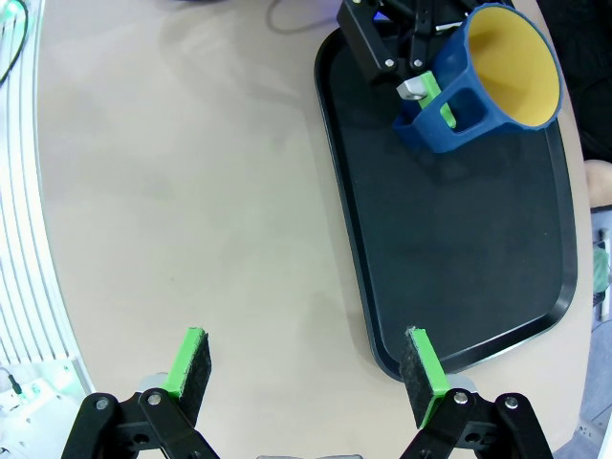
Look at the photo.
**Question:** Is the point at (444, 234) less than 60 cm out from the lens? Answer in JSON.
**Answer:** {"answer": true}

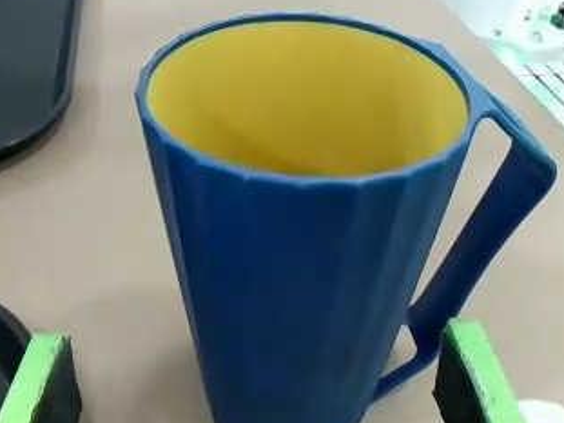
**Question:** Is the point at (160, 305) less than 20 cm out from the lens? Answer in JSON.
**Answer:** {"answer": false}

